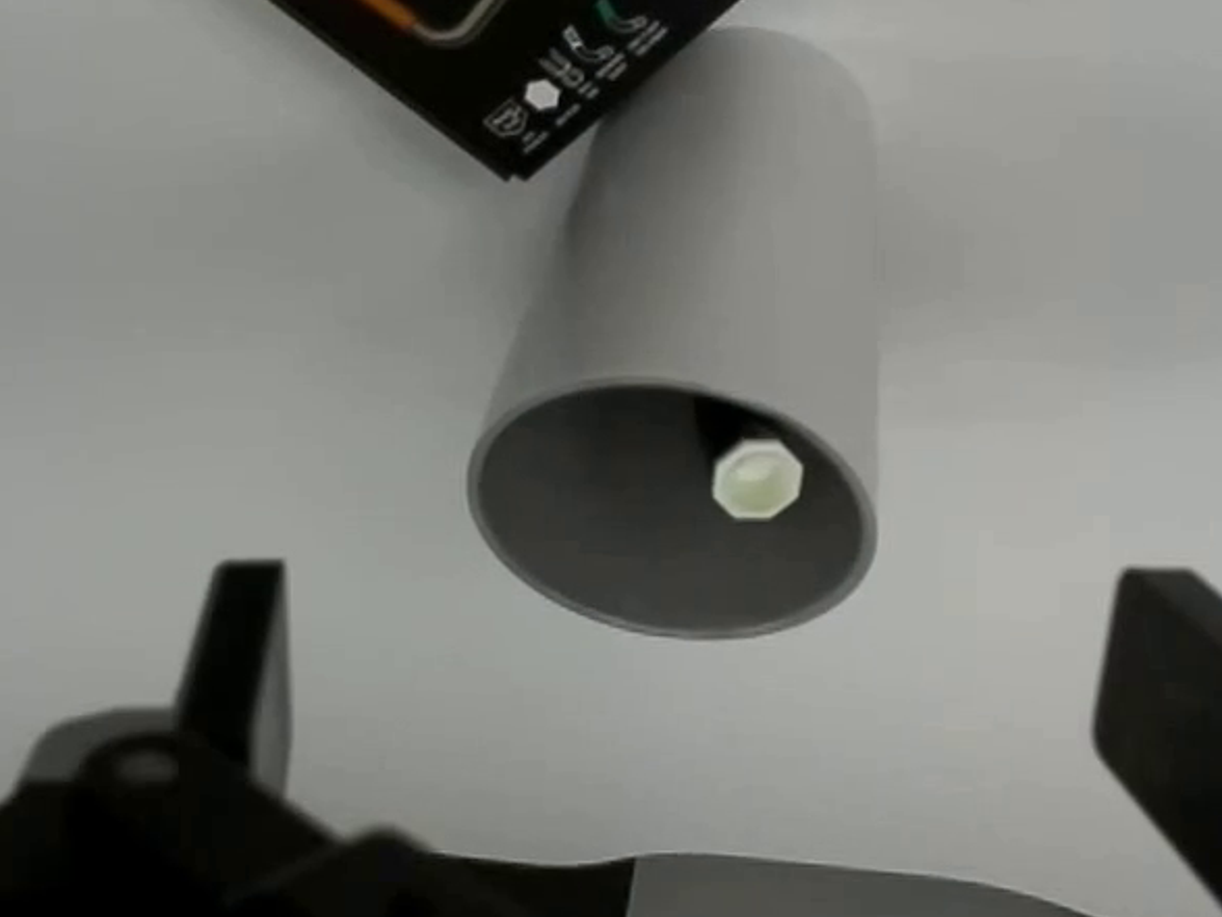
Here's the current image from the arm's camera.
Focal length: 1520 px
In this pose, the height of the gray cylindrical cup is 14 cm.
